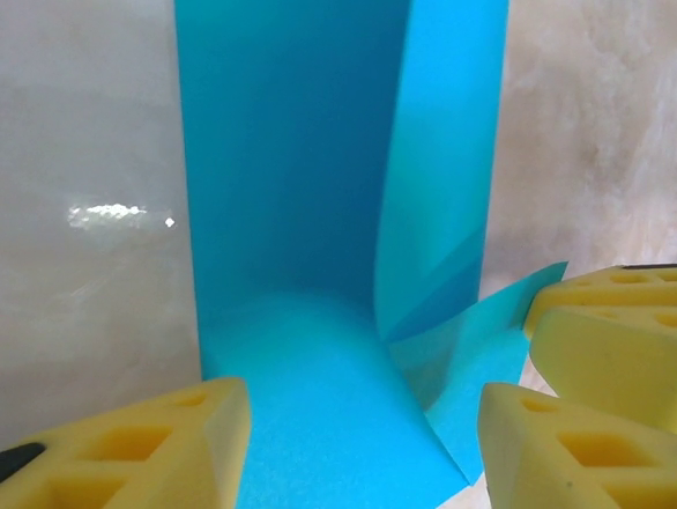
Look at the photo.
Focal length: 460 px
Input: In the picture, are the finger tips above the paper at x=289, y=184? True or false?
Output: False.
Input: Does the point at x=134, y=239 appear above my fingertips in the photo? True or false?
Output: True.
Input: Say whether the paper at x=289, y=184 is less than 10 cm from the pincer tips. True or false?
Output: True.
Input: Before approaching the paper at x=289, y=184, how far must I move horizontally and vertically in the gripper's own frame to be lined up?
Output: 1.8 cm to the left / 3.6 cm up.
